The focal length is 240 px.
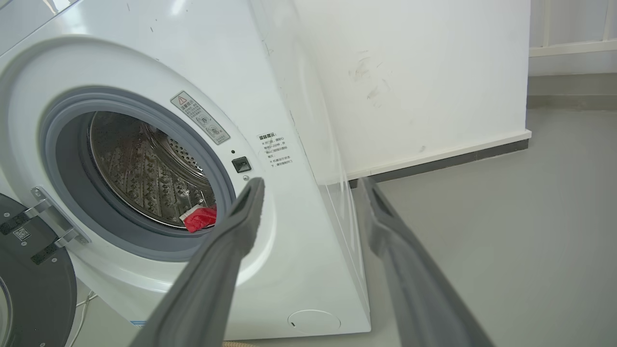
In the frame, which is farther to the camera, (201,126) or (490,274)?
(490,274)

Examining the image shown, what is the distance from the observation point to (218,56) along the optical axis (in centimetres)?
25.5

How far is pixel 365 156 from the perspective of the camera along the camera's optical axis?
3.160 feet

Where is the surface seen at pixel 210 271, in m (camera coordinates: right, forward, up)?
(-0.027, 0.067, -0.029)

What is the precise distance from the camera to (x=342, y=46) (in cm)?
78.1

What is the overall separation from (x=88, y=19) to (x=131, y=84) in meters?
0.077

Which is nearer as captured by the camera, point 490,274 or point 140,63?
point 140,63

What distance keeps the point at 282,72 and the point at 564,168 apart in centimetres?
97.4

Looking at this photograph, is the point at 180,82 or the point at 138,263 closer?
the point at 180,82

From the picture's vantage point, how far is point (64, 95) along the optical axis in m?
0.317

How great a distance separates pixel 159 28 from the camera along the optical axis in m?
0.246

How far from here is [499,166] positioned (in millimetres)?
836

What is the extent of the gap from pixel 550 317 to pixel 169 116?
76.6 cm

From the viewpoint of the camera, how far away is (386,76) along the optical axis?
2.646 ft

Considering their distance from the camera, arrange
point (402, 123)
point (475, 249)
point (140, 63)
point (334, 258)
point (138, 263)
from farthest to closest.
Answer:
point (402, 123) > point (475, 249) > point (138, 263) > point (334, 258) > point (140, 63)

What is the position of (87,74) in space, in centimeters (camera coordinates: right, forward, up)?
(-28.5, 29.7, 12.6)

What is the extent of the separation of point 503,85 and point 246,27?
902 mm

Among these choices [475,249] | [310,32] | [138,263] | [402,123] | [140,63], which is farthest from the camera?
[402,123]

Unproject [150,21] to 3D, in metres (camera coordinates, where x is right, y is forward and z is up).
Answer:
(-0.165, 0.244, 0.159)

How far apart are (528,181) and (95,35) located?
108.3cm

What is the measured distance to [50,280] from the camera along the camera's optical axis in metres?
0.412

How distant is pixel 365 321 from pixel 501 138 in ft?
2.662

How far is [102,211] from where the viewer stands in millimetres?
469
